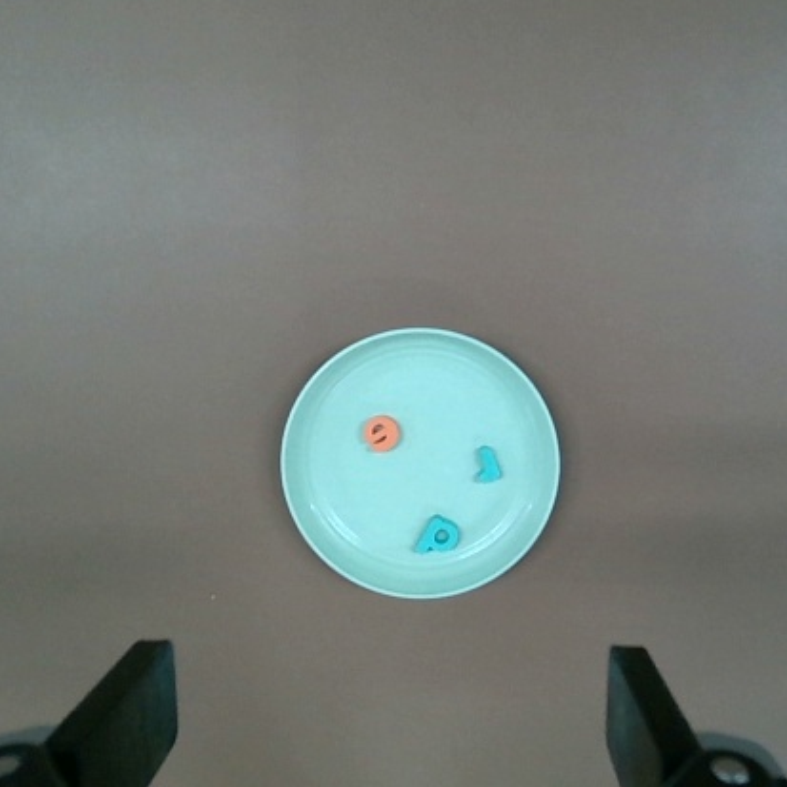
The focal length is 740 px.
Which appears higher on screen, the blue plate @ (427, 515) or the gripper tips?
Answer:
In the image, the blue plate @ (427, 515) appears higher than the gripper tips.
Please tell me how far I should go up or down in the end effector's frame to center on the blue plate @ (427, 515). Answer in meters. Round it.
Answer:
It's 0.08 metres down.
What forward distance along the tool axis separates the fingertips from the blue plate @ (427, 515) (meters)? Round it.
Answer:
0.38 metres more.
